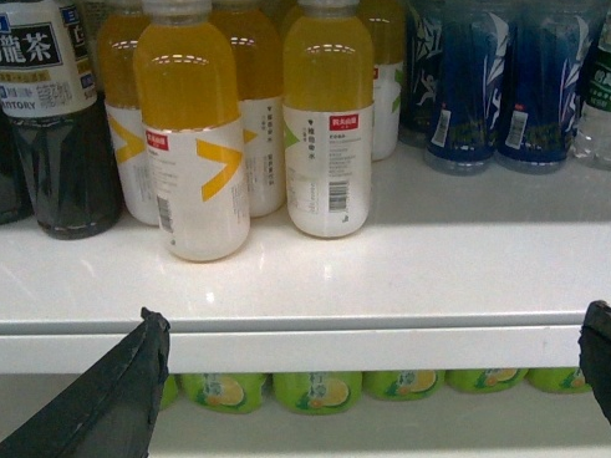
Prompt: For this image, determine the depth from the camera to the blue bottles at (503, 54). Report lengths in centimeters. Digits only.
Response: 42.8

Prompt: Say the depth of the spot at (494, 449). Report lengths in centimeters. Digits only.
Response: 51.0

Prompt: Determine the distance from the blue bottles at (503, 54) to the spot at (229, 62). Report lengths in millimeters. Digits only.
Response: 257

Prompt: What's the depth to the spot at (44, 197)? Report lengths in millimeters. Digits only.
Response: 372

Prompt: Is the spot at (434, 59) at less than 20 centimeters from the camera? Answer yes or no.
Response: no

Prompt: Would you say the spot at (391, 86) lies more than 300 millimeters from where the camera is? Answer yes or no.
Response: yes

